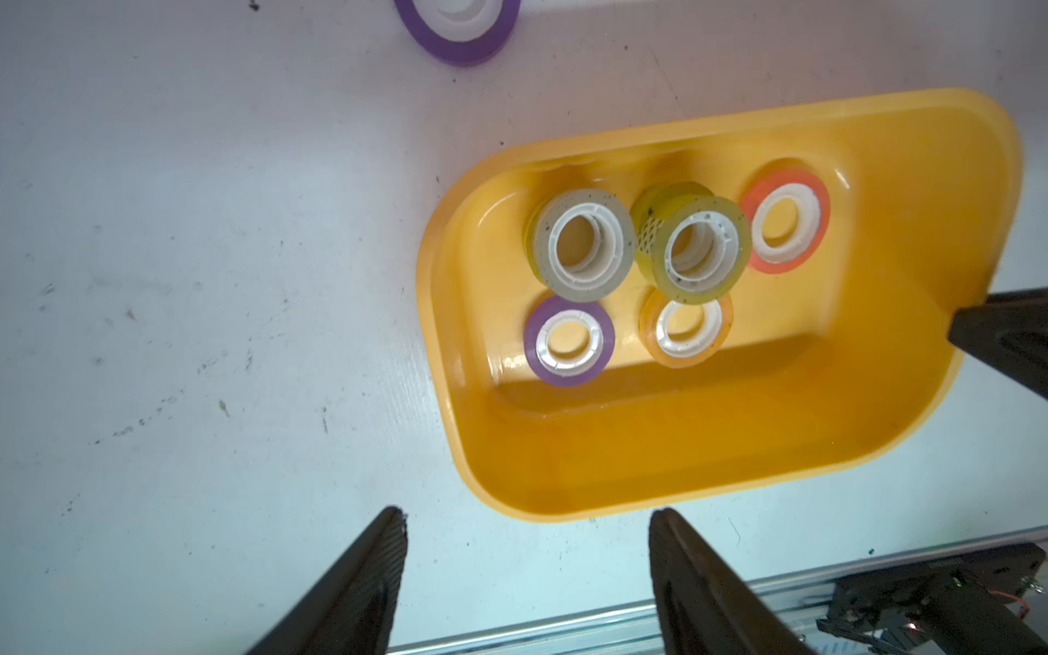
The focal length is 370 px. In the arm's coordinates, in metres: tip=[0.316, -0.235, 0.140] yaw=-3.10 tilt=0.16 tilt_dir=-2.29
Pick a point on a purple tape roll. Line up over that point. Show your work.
Purple tape roll: at (562, 371)
Spot straight below the gripper: (499, 335)
Gap right in the image ≈ 0.036 m
Gap up in the image ≈ -0.022 m
Image right, in the arm's axes = (cos(yaw), sin(yaw)) = (cos(-3.10), sin(-3.10)) = (-0.999, -0.042)
Image up, in the arm's axes = (-sin(yaw), cos(yaw)) = (0.042, -0.999)
Move = gap right * image right + gap up * image up = 0.036 * (-0.999, -0.042) + (-0.022) * (0.042, -0.999) = (-0.037, 0.020) m
Target = tip + move = (0.316, -0.235) + (-0.037, 0.020) = (0.279, -0.215) m
Distance to move = sqrt((-0.037)^2 + 0.020^2) = 0.042 m
Lined up before the move (within 0.02 m)? 0.042 >= 0.02, so no
